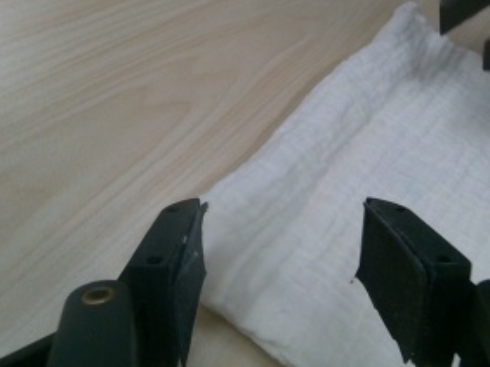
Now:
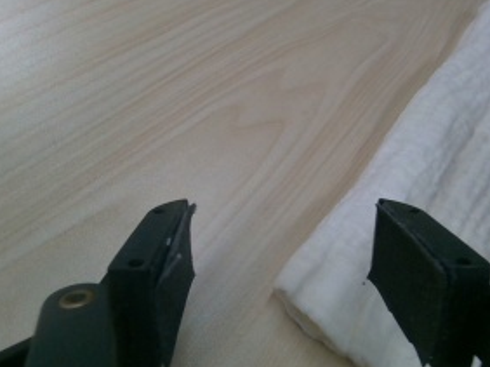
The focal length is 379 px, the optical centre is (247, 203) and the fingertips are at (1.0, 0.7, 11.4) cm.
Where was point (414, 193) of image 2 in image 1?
[299, 168]
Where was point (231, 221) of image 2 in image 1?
[123, 192]
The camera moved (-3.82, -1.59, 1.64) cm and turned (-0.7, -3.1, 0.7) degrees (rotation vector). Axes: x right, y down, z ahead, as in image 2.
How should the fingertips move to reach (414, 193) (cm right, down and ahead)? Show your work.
In image 1: (299, 168)
Lens distortion: small
Without the rotation = (299, 168) rotated by (0.7, 3.1, -0.7) degrees = (320, 162)
Shift in x = 320 - 414 = -94 px
Pixels from centre = 320 - 247 = 73 px
Depth = (focal length * move right - pixels from centre * move ahead) / shift = (379 * (-3.82) - 73 * 1.64) / (-94) = (-1447.78 - 119.72) / (-94) = -1567.5 / (-94) = 16.7 cm
Right of the camera = (x - centre x) * depth / focal length = (414 - 247) * 16.7 / 379 = 7.4 cm
Down from the camera = (y - centre y) * depth / focal length = (193 - 203) * 16.7 / 379 = -0.4 cm
From the fingertips = (right, down, depth) - fingertips = (7.4, -0.4, 16.7) - (1.0, 0.7, 11.4) = (6.4, -1.1, 5.3) cm
Would the fingertips close on that exact spot? no
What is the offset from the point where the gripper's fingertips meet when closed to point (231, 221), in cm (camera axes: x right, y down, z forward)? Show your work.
In image 1: (123, 192)
Lens distortion: small
Without the rotation = (123, 192) rotated by (0.7, 3.1, -0.7) degrees = (145, 189)
Shift in x = 145 - 231 = -86 px
Pixels from centre = 145 - 247 = -102 px
Depth = (focal length * move right - pixels from centre * move ahead) / shift = (379 * (-3.82) - (-102) * 1.64) / (-86) = (-1447.78 - (-167.28)) / (-86) = -1280.5 / (-86) = 14.9 cm
Right of the camera = (x - centre x) * depth / focal length = (231 - 247) * 14.9 / 379 = -0.6 cm
Down from the camera = (y - centre y) * depth / focal length = (221 - 203) * 14.9 / 379 = 0.7 cm
From the fingertips = (right, down, depth) - fingertips = (-0.6, 0.7, 14.9) - (1.0, 0.7, 11.4) = (-1.6, 0.0, 3.5) cm
Would the fingertips close on that exact spot? no
